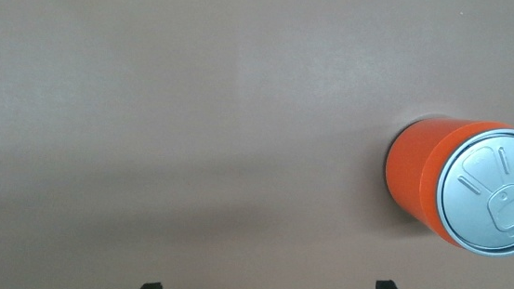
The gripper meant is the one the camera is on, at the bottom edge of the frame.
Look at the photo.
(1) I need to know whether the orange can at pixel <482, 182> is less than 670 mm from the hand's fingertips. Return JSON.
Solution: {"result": true}
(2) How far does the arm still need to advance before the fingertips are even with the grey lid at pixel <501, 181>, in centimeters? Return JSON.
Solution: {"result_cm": 29.2}
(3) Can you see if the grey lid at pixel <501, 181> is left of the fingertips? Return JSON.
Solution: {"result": false}
